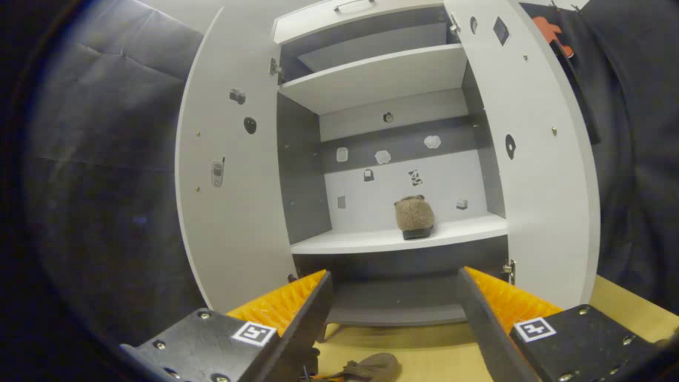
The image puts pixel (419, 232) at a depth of 42.3 centimeters.
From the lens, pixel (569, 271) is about 13.4 centimeters away.
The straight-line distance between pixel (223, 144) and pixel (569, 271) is 52.9 centimeters.
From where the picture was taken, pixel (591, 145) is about 47.2 centimeters away.
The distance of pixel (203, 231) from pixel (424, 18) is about 74.1 centimeters.
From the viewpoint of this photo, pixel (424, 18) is 45.4 centimeters away.
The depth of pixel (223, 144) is 38.9 centimeters.
